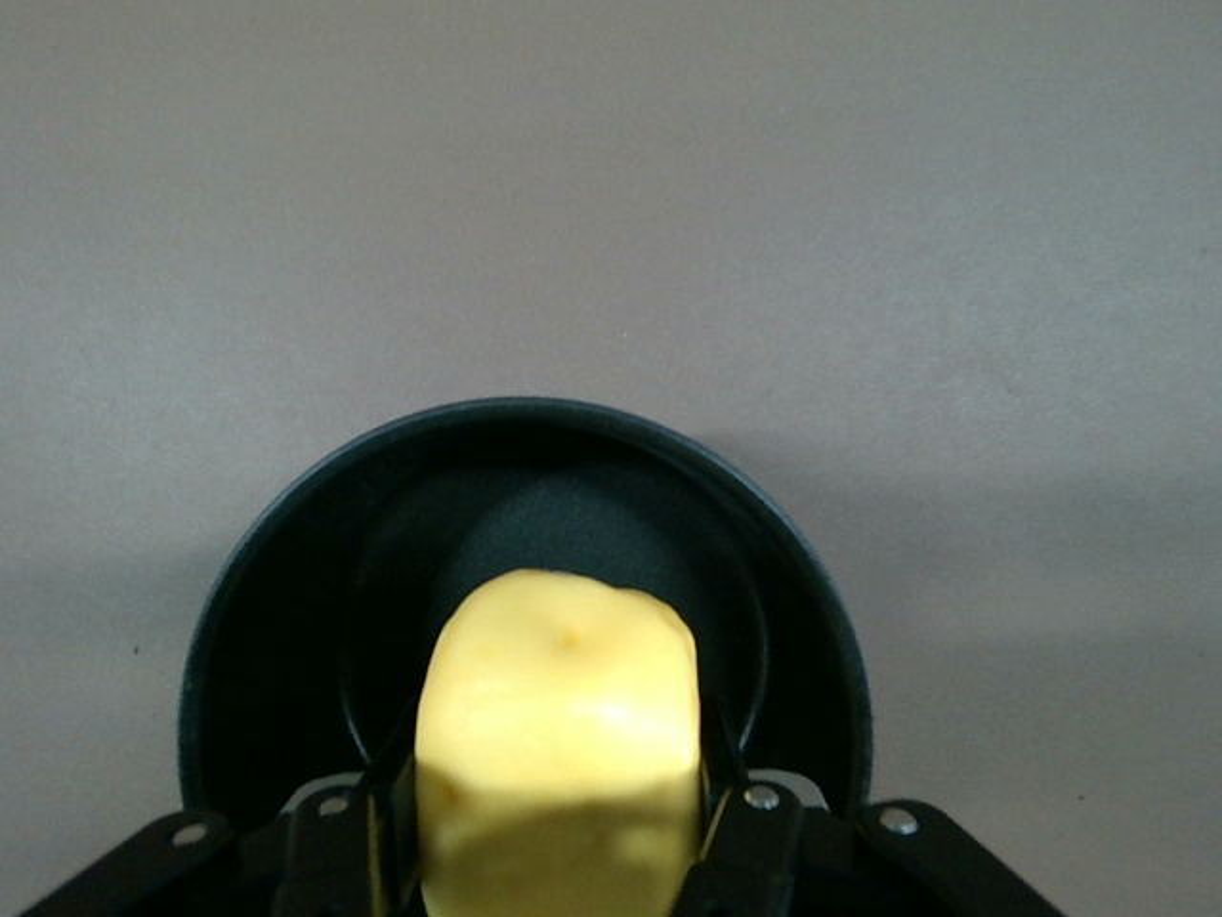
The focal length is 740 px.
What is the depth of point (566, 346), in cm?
26.3
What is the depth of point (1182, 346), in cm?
26.2
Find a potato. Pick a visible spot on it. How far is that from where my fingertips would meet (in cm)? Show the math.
Where the fingertips would meet: pixel (566, 730), depth ≈ 16.4 cm
Potato: pixel (558, 725), depth ≈ 12.5 cm
Forward = object depth - fingertip depth = 12.5 - 16.4 = -3.9 cm
Right of the fingertips ≈ 0.1 cm
Down from the fingertips ≈ -1.5 cm
Distance = √(forward² + right² + down²) = √((-3.9)² + 0.1² + (-1.5)²) = 4.2 cm
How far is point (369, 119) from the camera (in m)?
0.263
